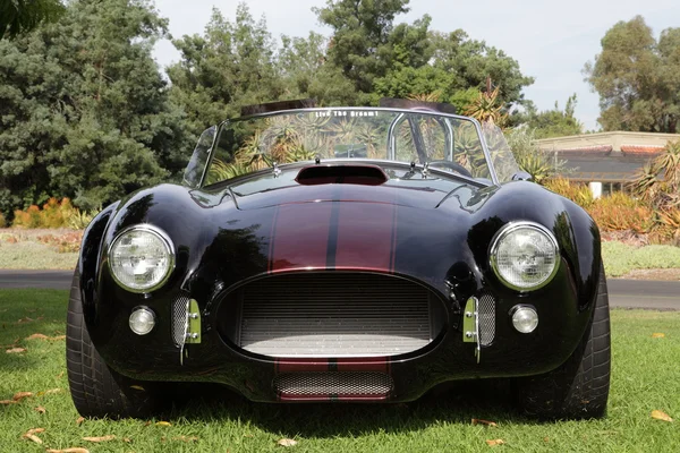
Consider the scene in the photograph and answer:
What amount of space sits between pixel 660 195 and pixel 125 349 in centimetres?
1533

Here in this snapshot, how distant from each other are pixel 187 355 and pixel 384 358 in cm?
66

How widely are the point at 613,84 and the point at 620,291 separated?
49349mm

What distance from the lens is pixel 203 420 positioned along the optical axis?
9.82 feet

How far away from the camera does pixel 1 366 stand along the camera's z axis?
413 cm

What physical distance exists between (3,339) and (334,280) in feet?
10.8

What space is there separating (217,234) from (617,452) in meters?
1.54

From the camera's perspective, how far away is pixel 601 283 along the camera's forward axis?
300 cm

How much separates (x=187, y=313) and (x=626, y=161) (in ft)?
116

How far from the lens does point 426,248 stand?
8.57 ft

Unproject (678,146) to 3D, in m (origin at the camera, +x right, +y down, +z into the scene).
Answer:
(7.02, -1.66, 16.09)

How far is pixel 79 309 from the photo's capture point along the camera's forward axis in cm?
298

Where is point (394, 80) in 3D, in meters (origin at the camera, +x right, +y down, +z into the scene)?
(3.05, -8.09, 43.09)

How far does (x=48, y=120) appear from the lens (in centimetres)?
2831

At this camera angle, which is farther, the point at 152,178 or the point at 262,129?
the point at 152,178

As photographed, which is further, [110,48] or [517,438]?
[110,48]

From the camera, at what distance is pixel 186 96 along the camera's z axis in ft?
141

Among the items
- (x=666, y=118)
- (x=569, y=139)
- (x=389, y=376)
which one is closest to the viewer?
(x=389, y=376)

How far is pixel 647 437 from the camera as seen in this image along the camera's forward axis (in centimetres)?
273

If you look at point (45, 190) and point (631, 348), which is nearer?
point (631, 348)

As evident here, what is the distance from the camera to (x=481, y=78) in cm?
4772

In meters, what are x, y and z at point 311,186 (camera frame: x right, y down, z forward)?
(-0.12, -0.16, 3.09)

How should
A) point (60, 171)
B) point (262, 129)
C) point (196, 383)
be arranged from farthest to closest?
1. point (60, 171)
2. point (262, 129)
3. point (196, 383)
